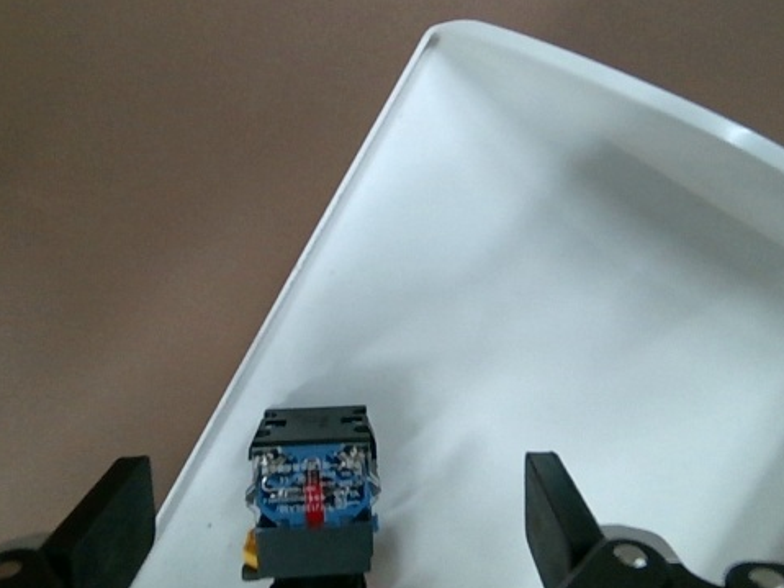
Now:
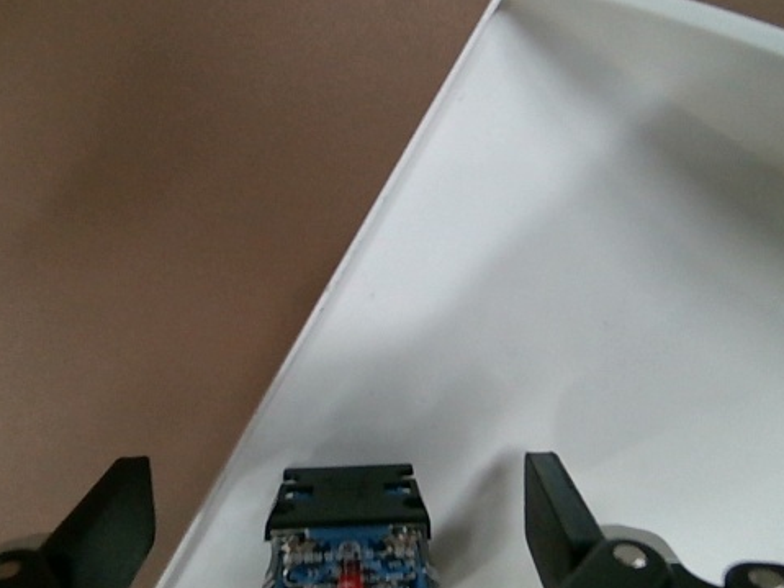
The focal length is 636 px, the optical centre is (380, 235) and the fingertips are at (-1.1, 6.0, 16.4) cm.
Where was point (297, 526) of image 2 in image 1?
[272, 444]
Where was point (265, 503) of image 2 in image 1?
[250, 436]
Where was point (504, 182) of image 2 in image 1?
[440, 185]
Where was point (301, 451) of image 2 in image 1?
[278, 394]
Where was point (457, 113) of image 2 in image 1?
[399, 129]
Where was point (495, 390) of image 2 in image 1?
[435, 349]
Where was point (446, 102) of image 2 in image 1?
[390, 120]
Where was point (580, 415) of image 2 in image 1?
[507, 370]
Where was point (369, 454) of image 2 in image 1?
[332, 397]
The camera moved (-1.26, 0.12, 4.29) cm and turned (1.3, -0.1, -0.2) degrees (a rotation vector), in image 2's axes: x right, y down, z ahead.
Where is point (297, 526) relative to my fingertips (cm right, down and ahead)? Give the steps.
Match in image 1: (272, 444)
Lens distortion: small
With the camera's turn undone = (272, 444) rotated by (-1.3, 0.1, 0.2) degrees = (272, 460)
Disparity in y = 460 - 526 = -66 px
Pixels from centre = 460 - 235 = 225 px
Depth = (focal length × move down - pixels from centre × move ahead) / disparity = (636 × 0.12 - 225 × 4.29) / (-66) = (76.32 - 965.25) / (-66) = -888.93 / (-66) = 13.5 cm
Right of the camera = (x - centre x) × depth / focal length = (297 - 380) × 13.5 / 636 = -1.8 cm
Down from the camera = (y - centre y) × depth / focal length = (526 - 235) × 13.5 / 636 = 6.2 cm
Offset = (right, down, depth) - fingertips = (-1.8, 6.2, 13.5) - (-1.1, 6.0, 16.4) = (-0.7, 0.2, -2.9) cm
Between the fingers? maybe
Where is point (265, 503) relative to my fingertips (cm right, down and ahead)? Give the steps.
Match in image 1: (250, 436)
Lens distortion: small
With the camera's turn undone = (250, 436) rotated by (-1.3, 0.1, 0.2) degrees = (249, 451)
Disparity in y = 451 - 503 = -52 px
Pixels from centre = 451 - 235 = 216 px
Depth = (focal length × move down - pixels from centre × move ahead) / disparity = (636 × 0.12 - 216 × 4.29) / (-52) = (76.32 - 926.64) / (-52) = -850.32 / (-52) = 16.4 cm
Right of the camera = (x - centre x) × depth / focal length = (265 - 380) × 16.4 / 636 = -3.0 cm
Down from the camera = (y - centre y) × depth / focal length = (503 - 235) × 16.4 / 636 = 6.9 cm
Offset = (right, down, depth) - fingertips = (-3.0, 6.9, 16.4) - (-1.1, 6.0, 16.4) = (-1.9, 0.9, 0.0) cm
Between the fingers? yes
